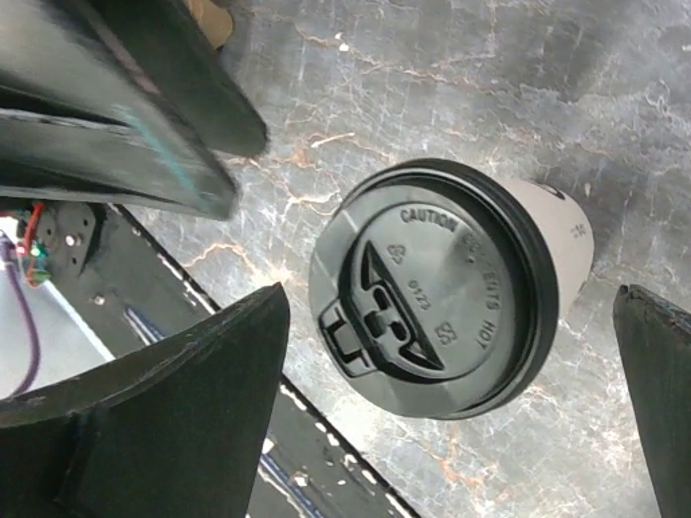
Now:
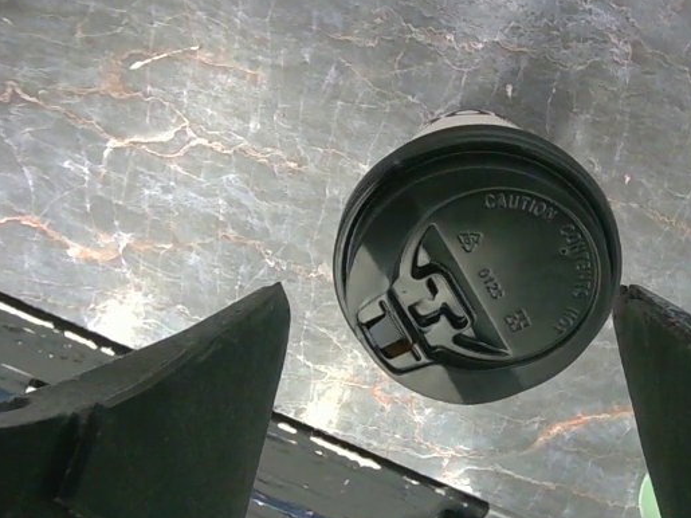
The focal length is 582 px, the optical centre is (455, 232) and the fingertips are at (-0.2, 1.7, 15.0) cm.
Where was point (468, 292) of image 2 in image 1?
[406, 305]
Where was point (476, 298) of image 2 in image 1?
[412, 310]
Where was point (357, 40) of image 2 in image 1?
[463, 135]
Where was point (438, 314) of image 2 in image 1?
[386, 326]
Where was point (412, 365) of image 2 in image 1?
[363, 371]
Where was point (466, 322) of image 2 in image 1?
[407, 335]
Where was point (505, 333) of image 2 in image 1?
[438, 346]
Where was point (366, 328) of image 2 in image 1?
[328, 332]
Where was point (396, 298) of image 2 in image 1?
[351, 308]
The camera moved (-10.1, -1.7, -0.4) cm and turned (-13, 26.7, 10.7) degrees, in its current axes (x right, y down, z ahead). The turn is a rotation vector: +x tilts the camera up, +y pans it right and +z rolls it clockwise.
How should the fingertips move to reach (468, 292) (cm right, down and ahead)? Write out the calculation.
In image 1: (406, 305)
Lens distortion: small
Without the rotation = (406, 305) rotated by (13, -26.7, -10.7) degrees = (104, 209)
Shift in x = 104 - 468 = -364 px
Pixels from centre = 104 - 455 = -351 px
Depth = (focal length * move right - pixels from centre * move ahead) / shift = (582 * (-10.1) - (-351) * (-0.4)) / (-364) = (-5878.2 - 140.4) / (-364) = -6018.6 / (-364) = 16.5 cm
Right of the camera = (x - centre x) * depth / focal length = (468 - 455) * 16.5 / 582 = 0.4 cm
Down from the camera = (y - centre y) * depth / focal length = (292 - 232) * 16.5 / 582 = 1.7 cm
From the fingertips = (right, down, depth) - fingertips = (0.4, 1.7, 16.5) - (-0.2, 1.7, 15.0) = (0.6, 0.0, 1.5) cm
Would closing now pinch that exact spot? maybe
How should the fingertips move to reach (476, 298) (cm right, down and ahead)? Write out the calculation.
In image 1: (412, 310)
Lens distortion: small
Without the rotation = (412, 310) rotated by (13, -26.7, -10.7) degrees = (114, 213)
Shift in x = 114 - 476 = -362 px
Pixels from centre = 114 - 455 = -341 px
Depth = (focal length * move right - pixels from centre * move ahead) / shift = (582 * (-10.1) - (-341) * (-0.4)) / (-362) = (-5878.2 - 136.4) / (-362) = -6014.6 / (-362) = 16.6 cm
Right of the camera = (x - centre x) * depth / focal length = (476 - 455) * 16.6 / 582 = 0.6 cm
Down from the camera = (y - centre y) * depth / focal length = (298 - 232) * 16.6 / 582 = 1.9 cm
From the fingertips = (right, down, depth) - fingertips = (0.6, 1.9, 16.6) - (-0.2, 1.7, 15.0) = (0.8, 0.2, 1.6) cm
Would closing now pinch that exact spot? maybe
